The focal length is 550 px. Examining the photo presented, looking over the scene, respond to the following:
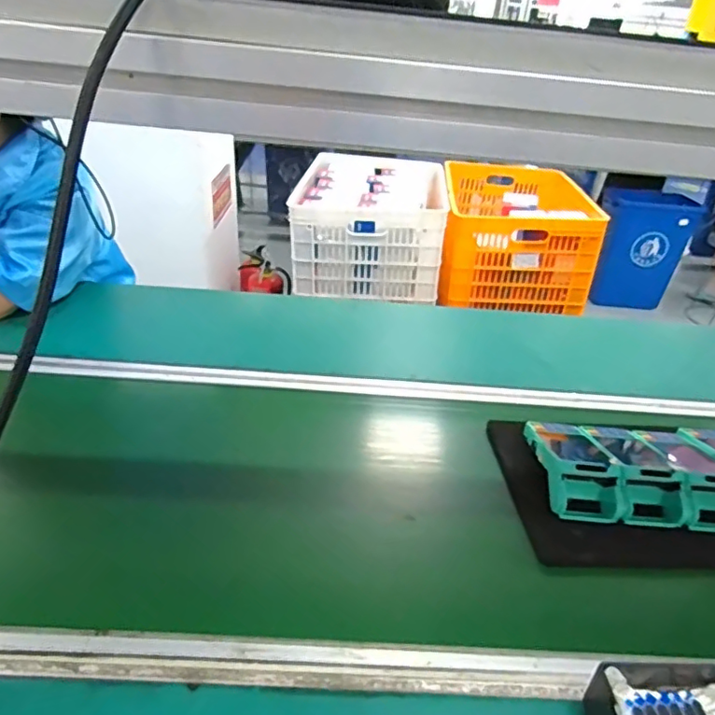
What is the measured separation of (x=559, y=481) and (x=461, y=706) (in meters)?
0.280

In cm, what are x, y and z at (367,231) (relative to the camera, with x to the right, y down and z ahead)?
(2.8, -36.4, 159.2)

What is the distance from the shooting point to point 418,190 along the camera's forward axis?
1882 mm

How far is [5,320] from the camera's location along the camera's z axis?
3.135 feet

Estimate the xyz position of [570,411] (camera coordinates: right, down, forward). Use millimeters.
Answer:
(334, 84, 867)

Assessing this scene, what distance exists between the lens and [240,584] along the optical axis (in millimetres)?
687

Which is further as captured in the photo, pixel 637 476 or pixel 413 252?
pixel 413 252

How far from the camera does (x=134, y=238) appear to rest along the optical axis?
1.541m

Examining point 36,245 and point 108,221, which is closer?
point 36,245

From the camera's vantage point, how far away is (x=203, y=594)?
2.231 ft

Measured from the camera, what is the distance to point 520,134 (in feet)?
0.945

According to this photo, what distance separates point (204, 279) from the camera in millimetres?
1738

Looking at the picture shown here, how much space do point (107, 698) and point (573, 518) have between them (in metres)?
0.496

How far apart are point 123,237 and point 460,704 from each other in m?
1.425

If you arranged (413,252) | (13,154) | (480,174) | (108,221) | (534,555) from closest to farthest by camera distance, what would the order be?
(534,555) → (13,154) → (108,221) → (413,252) → (480,174)

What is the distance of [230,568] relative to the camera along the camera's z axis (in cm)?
69.1

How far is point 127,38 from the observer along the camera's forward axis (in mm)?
252

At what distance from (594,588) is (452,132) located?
1.680 ft

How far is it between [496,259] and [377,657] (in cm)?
138.2

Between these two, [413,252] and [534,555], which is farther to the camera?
[413,252]

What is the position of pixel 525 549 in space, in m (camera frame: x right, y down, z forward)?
(0.190, 0.218, 0.627)

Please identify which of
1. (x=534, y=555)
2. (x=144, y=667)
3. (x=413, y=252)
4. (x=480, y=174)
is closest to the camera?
(x=144, y=667)

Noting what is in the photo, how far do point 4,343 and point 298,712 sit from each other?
0.800 meters
